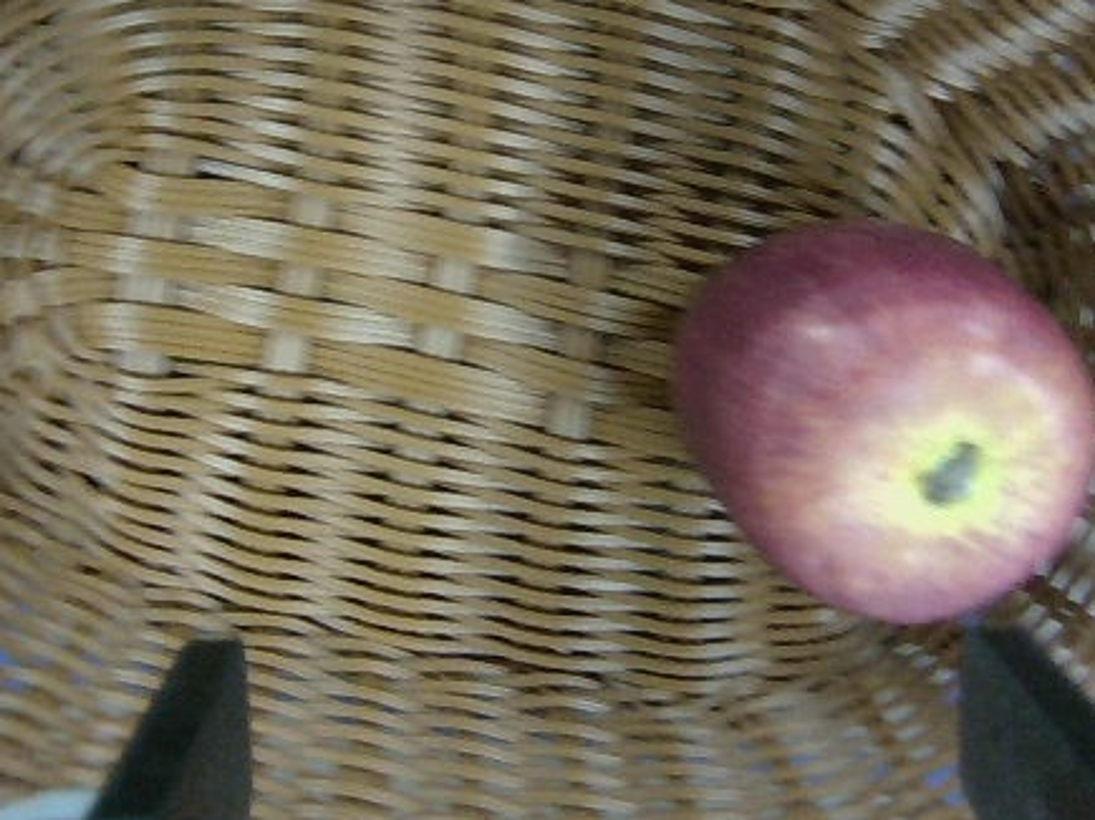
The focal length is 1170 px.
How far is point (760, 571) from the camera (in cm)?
28.2
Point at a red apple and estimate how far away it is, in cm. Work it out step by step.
Pixel: (889, 412)
Opposite edges: (762, 244), (1017, 583)
Span in pixels = sqrt((1017 - 762)^2 + (583 - 244)^2) = 424 px
True span ≈ 8.0 cm
Depth = focal length * true span / span in pixels = 1170 * 8.0 / 424 = 22.1 cm
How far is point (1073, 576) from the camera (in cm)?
26.9
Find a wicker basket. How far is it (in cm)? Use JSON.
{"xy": [261, 59], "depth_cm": 25.7}
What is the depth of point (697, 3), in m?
0.265
